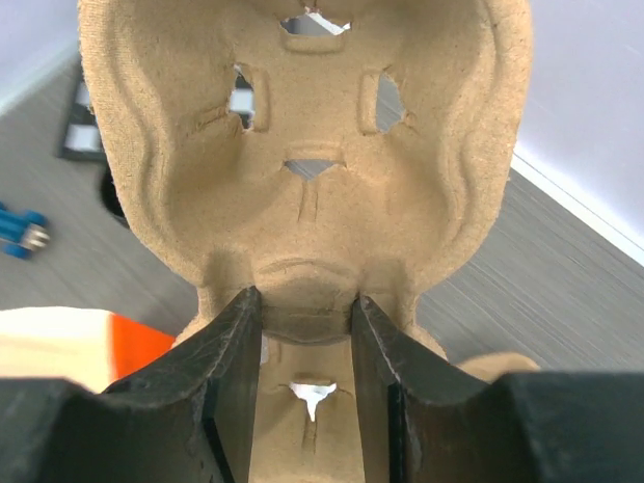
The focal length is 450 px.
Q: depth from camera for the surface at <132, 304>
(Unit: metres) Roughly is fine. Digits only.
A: 0.57
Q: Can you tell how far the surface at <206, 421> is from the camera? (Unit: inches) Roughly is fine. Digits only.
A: 3
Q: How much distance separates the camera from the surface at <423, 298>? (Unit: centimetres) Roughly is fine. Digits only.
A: 59
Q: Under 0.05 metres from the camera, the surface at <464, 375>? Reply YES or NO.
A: NO
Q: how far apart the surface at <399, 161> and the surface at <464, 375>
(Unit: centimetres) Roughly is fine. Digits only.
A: 8
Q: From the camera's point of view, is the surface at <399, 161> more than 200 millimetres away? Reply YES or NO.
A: NO
